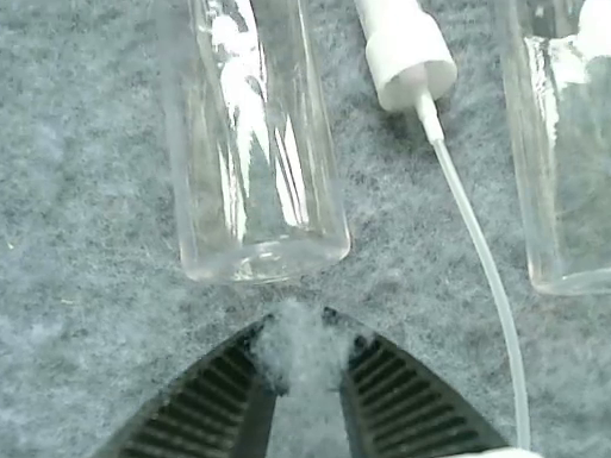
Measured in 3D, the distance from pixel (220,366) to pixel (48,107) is 4.3 inches.
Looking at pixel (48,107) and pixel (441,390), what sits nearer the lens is pixel (441,390).
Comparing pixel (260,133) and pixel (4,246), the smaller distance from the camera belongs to pixel (260,133).
